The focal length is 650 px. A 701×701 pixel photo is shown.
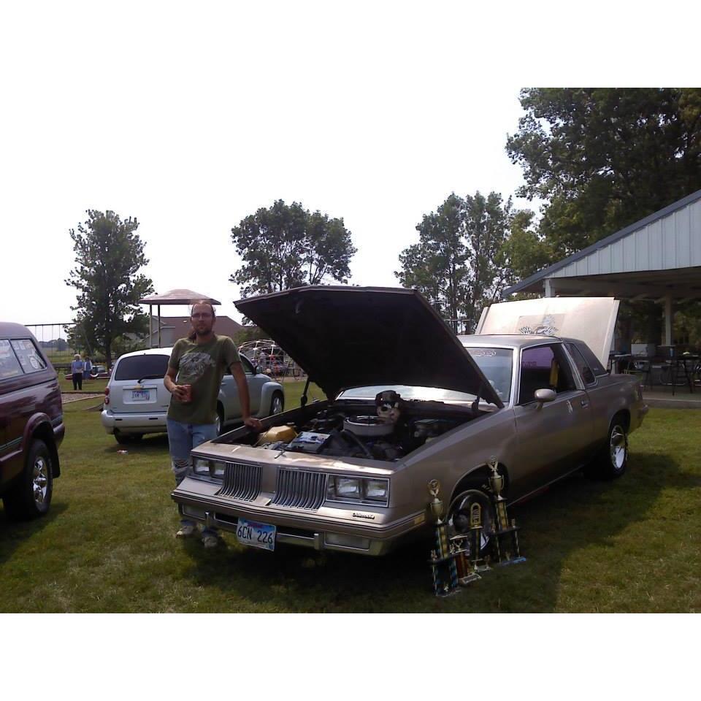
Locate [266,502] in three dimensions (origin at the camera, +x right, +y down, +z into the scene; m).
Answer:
(-0.55, 0.99, 4.21)

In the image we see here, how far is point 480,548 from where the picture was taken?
449 centimetres

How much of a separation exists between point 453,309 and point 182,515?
151 ft

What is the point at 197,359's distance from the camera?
5293 mm

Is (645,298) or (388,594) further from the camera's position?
(645,298)

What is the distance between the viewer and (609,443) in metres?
6.70

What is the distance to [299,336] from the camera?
568cm

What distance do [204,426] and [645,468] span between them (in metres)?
5.08

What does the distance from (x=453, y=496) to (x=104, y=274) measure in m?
32.9

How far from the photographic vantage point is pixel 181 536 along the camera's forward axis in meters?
5.30

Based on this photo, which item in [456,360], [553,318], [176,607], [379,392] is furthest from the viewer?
[553,318]

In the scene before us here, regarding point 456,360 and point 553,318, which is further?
point 553,318

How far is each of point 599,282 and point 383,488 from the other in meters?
15.7

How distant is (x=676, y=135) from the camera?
25.9m

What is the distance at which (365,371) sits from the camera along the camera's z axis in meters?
6.05

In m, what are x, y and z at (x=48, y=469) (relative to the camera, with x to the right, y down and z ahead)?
(-2.91, 1.15, 6.23)

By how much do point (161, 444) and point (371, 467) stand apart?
7285 millimetres

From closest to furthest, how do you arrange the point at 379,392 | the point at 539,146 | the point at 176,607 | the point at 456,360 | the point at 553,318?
the point at 176,607 → the point at 456,360 → the point at 379,392 → the point at 553,318 → the point at 539,146

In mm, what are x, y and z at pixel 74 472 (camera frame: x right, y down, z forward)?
(-3518, 1557, 8242)

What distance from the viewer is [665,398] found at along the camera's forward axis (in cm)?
1413

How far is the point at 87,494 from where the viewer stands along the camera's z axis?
6.93 metres

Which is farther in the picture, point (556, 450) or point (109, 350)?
point (109, 350)

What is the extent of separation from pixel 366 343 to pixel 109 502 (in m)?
3.19
